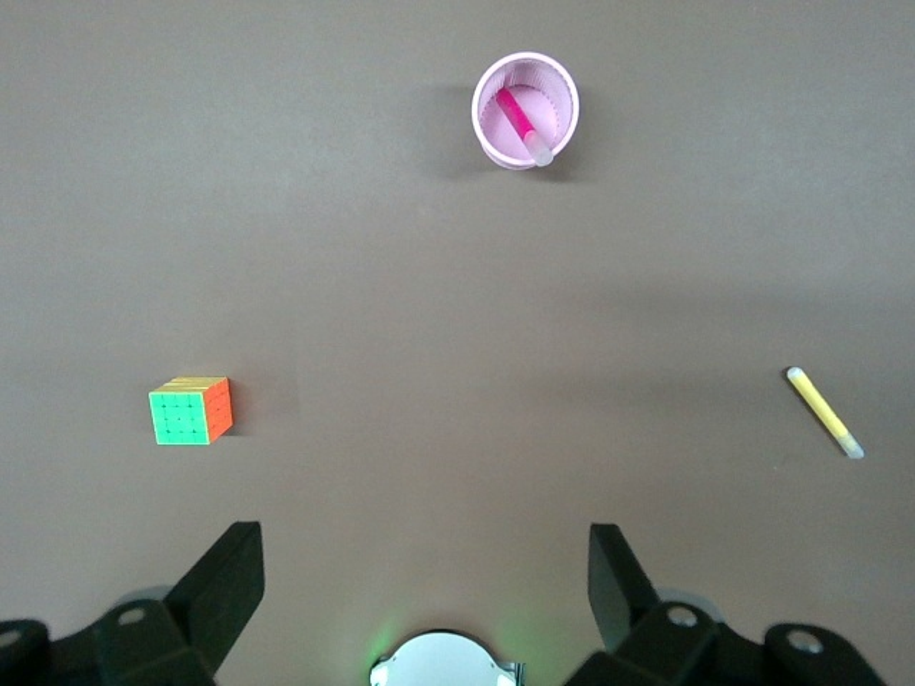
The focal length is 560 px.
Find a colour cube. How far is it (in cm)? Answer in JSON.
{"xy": [192, 408], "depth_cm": 58.5}
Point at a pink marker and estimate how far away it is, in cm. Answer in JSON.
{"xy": [532, 139], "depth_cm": 47.0}
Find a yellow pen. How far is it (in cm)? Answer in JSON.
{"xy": [795, 375], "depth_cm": 59.5}
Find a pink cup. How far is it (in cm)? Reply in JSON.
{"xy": [538, 82], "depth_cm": 51.8}
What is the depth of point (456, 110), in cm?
55.5
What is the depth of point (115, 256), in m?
0.607
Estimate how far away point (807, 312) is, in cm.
58.6
